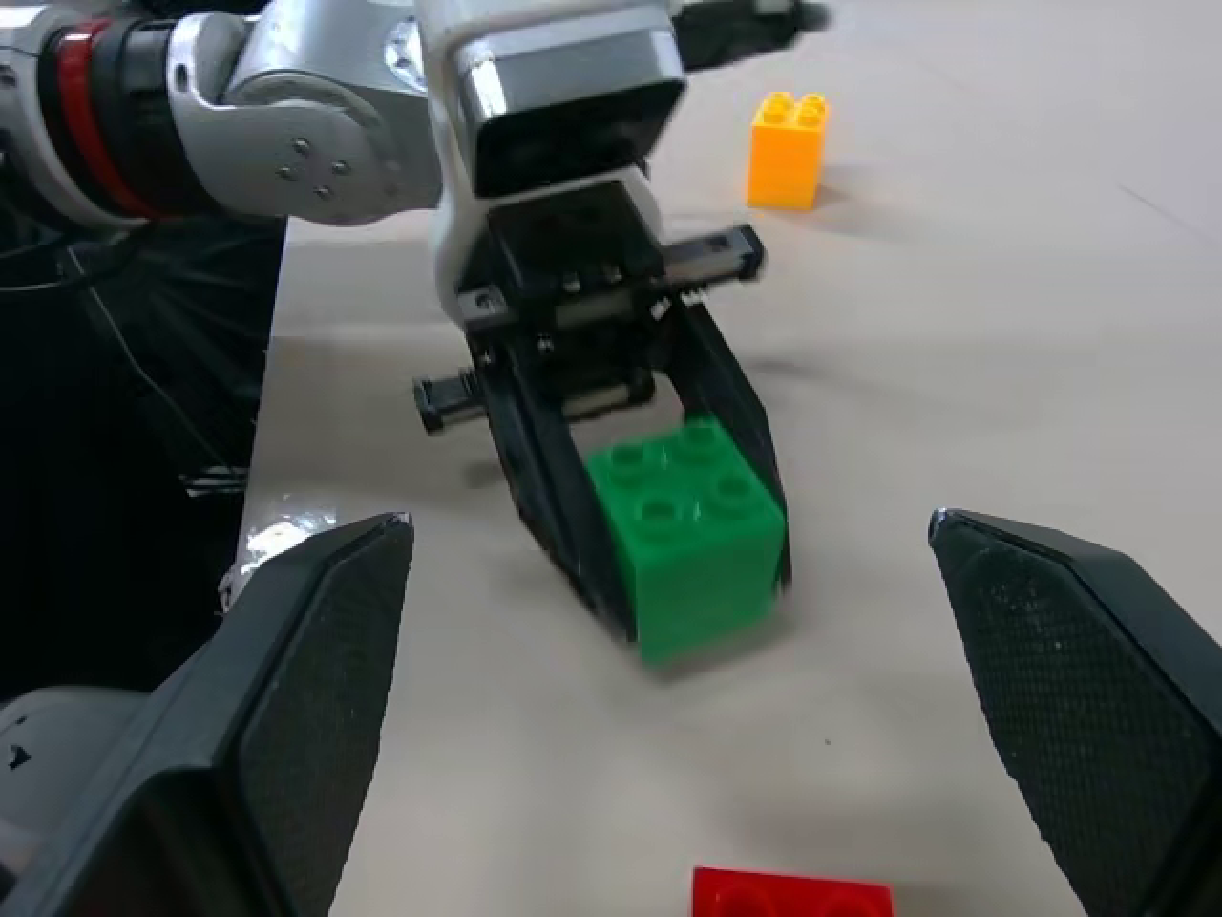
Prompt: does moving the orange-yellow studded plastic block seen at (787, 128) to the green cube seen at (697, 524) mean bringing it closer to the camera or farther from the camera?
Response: Closer.

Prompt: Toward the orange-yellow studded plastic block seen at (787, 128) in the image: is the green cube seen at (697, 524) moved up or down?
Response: Up.

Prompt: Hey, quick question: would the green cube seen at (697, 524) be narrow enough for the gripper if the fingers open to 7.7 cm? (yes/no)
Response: Yes.

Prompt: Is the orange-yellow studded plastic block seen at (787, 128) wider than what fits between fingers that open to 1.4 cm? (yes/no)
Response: Yes.

